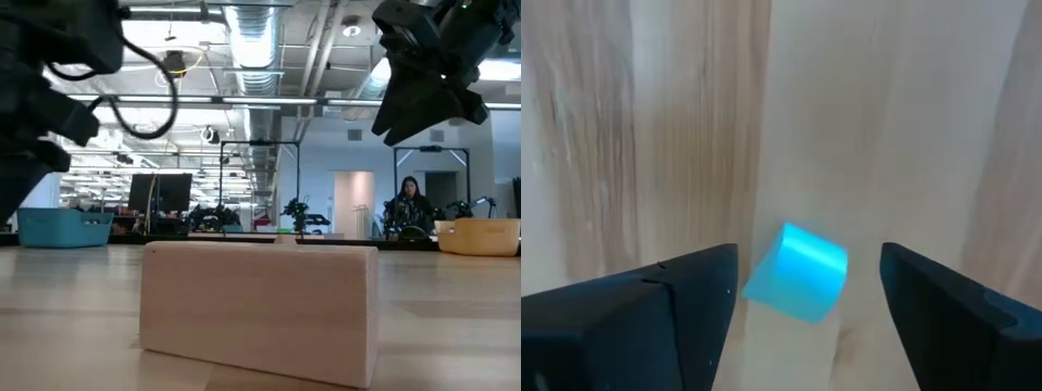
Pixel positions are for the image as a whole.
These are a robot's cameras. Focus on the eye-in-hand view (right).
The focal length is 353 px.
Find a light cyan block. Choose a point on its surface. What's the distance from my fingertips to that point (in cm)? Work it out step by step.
Where the fingertips would meet: pixel (810, 261), depth ~ 11.0 cm
Light cyan block: pixel (797, 275), depth ~ 12.9 cm
Ahead = object depth - fingertip depth = 12.9 - 11.0 = 1.9 cm
Right of the fingertips ~ -0.3 cm
Down from the fingertips ~ 0.9 cm
Distance = sqrt(ahead**2 + right**2 + down**2) = sqrt(1.9**2 + (-0.3)**2 + 0.9**2) = 2.1 cm
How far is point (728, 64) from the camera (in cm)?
12.0
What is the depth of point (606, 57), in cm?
11.5
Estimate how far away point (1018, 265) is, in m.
0.164
